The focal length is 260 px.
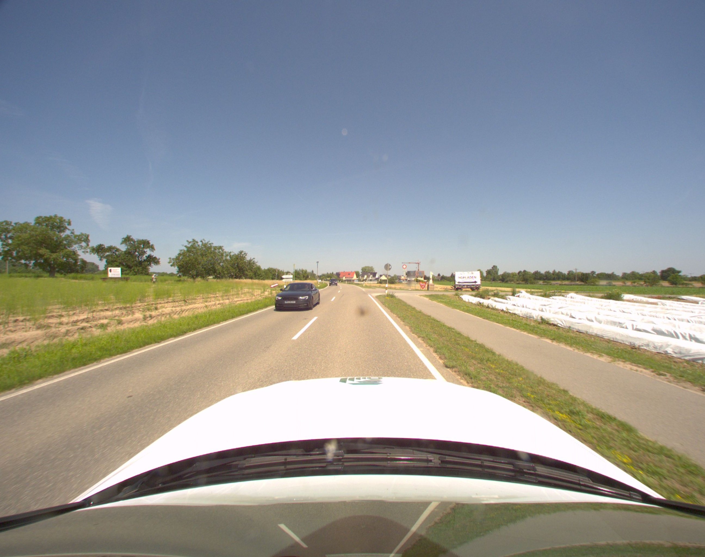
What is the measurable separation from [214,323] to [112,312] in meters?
6.91

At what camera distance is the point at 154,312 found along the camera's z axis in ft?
39.4

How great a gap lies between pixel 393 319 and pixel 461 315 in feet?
15.6

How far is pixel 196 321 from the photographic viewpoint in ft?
29.5

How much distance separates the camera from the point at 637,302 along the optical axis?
20531 millimetres

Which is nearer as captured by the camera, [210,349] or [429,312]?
[210,349]

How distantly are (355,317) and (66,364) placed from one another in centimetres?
766

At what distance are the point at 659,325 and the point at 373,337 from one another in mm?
11113

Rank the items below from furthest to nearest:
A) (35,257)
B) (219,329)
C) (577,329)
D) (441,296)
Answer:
(35,257) > (441,296) > (577,329) > (219,329)

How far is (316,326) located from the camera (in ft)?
27.5

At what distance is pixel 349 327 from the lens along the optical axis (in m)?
8.11

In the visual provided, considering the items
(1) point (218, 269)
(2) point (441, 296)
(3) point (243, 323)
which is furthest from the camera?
(1) point (218, 269)

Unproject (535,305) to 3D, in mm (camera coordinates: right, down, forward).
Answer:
(11503, 1799, 16993)

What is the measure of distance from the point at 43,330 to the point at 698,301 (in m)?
37.2

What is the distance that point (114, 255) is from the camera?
73184 mm

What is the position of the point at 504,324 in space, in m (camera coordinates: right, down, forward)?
(5.82, 1.85, 10.40)

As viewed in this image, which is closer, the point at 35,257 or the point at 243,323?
the point at 243,323

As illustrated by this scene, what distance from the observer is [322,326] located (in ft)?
28.3

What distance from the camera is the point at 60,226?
5957 centimetres

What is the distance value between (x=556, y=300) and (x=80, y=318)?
28.9m

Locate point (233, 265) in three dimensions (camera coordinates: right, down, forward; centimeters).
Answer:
(-2904, -258, 6194)

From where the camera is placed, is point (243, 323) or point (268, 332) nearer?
point (268, 332)

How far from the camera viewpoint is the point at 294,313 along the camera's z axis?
11.8m
